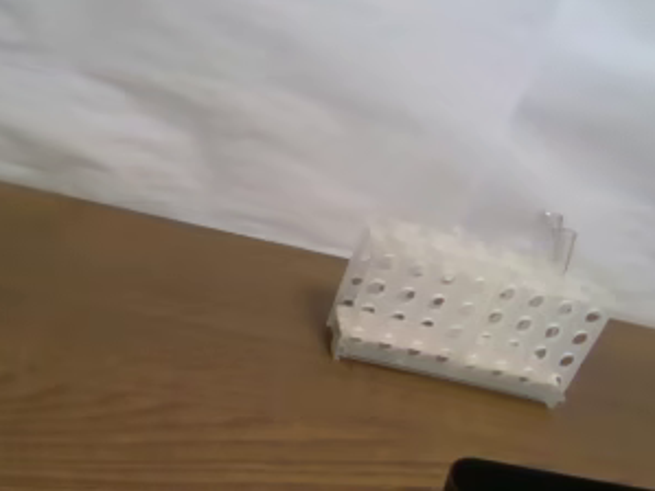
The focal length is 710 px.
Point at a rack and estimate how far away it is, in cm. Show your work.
Pixel: (467, 310)
Endpoints: (349, 265), (605, 323)
Size in pixels = √((605 - 349)² + (323 - 265)²) = 262 px
Real size ≈ 19.1 cm
Distance from the camera = focal length · real size / size in pixels = 710 · 19.1 / 262 = 51.8 cm
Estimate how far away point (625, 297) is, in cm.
71.9
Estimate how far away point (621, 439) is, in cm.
52.6
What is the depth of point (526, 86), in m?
0.599
